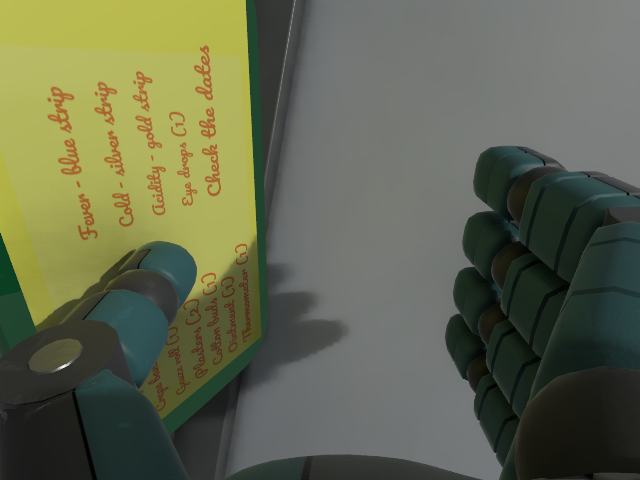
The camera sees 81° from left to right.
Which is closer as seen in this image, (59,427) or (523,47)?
(59,427)

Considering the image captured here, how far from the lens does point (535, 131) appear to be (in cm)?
21.3

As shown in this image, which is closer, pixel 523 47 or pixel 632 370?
pixel 632 370

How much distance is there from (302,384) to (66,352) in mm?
225

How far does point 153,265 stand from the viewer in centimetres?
15.2

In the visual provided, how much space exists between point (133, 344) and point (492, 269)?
0.426 feet

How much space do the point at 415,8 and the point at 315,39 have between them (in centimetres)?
7.6

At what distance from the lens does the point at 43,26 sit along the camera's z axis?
13.3 cm

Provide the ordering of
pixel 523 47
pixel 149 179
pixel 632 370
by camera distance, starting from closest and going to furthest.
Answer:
pixel 632 370 → pixel 149 179 → pixel 523 47

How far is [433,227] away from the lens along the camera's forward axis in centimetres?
24.5

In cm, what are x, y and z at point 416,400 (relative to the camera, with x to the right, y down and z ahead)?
(6.6, 11.1, 25.7)

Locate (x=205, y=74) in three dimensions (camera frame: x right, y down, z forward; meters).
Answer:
(-0.060, -0.086, 0.195)

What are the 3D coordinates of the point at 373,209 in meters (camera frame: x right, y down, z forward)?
(0.038, -0.022, 0.265)

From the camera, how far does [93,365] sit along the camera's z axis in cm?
10.1

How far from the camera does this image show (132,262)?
0.507 feet

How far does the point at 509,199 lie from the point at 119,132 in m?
0.162

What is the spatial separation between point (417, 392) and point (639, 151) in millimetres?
190

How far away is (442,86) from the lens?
0.237 m

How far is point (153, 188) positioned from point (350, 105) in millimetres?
152

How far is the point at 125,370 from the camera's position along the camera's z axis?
11.3 centimetres

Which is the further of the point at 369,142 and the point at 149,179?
the point at 369,142

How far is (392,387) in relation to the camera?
26.6 cm

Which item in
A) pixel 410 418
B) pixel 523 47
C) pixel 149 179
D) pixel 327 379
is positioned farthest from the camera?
pixel 327 379
